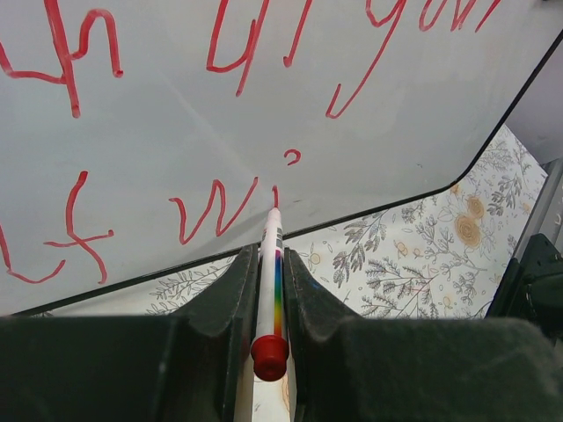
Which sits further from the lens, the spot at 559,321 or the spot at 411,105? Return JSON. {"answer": "spot at 559,321"}
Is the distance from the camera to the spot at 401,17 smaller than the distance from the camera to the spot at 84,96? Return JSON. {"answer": false}
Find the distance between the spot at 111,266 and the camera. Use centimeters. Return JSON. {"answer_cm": 18.8}
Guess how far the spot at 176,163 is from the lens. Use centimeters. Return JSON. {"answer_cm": 15.6}
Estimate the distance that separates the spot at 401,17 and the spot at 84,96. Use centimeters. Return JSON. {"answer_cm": 13.5}
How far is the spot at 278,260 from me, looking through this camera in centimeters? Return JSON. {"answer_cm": 13.0}
